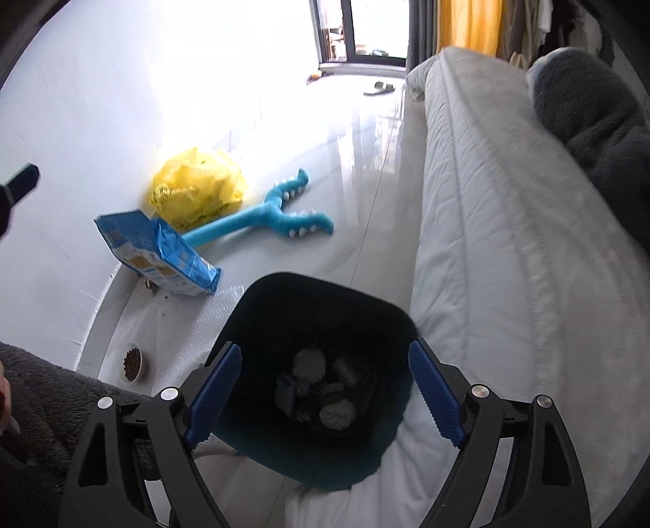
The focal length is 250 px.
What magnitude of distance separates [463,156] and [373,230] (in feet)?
1.431

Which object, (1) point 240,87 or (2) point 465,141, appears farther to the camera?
(1) point 240,87

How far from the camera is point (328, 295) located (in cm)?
29.7

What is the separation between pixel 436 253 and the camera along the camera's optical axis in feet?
0.860

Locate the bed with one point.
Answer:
[507,243]

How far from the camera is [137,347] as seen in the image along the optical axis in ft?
1.778

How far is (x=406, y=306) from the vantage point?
22.01 inches

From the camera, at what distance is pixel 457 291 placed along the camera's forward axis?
7.38 inches

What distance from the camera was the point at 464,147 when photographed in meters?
0.250

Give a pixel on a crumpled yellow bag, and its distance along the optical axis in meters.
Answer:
[198,188], 0.677 meters

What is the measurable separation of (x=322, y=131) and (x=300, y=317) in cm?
94.3

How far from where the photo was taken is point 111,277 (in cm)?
59.1

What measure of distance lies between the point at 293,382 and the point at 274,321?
18.7 cm

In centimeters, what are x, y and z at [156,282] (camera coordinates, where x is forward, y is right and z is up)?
(56.8, -45.8, -2.2)

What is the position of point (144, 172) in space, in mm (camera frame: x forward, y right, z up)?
(627, -604, 340)

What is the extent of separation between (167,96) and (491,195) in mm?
987

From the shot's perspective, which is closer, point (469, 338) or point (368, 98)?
point (469, 338)

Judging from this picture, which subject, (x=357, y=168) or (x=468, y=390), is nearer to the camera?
(x=468, y=390)

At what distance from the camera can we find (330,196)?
768mm

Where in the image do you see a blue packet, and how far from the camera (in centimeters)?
(156, 253), 41.7 centimeters

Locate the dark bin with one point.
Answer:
[320, 320]

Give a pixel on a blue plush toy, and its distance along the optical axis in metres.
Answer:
[277,213], 0.692 metres
